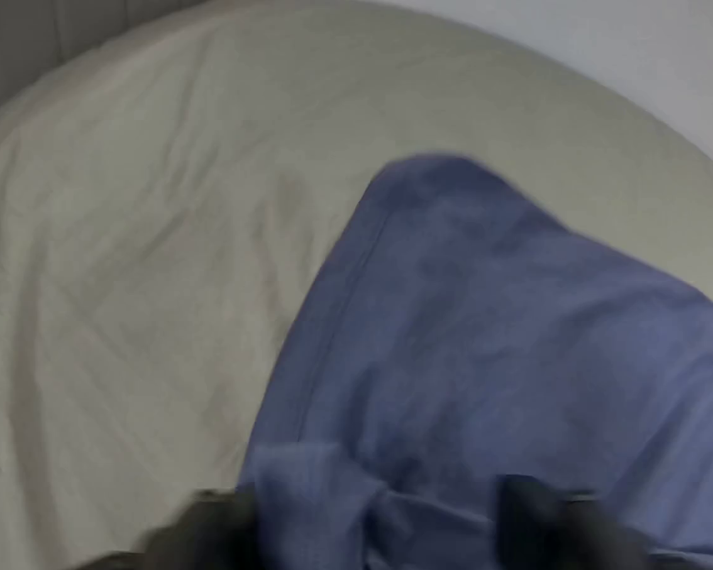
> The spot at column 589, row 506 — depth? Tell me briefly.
I'd say 2.5 in.
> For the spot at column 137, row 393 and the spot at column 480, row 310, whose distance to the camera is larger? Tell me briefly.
The farther one is the spot at column 480, row 310.
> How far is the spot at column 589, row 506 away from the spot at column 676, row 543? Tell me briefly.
I'd say 5.3 in.
